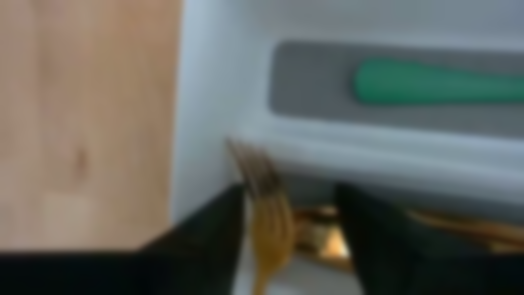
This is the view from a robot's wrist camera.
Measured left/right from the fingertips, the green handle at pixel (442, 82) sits 5.8 centimeters to the right.
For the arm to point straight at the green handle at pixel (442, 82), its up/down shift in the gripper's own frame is 4.4 centimeters up.
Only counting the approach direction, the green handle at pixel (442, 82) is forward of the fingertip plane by 0.7 centimeters.
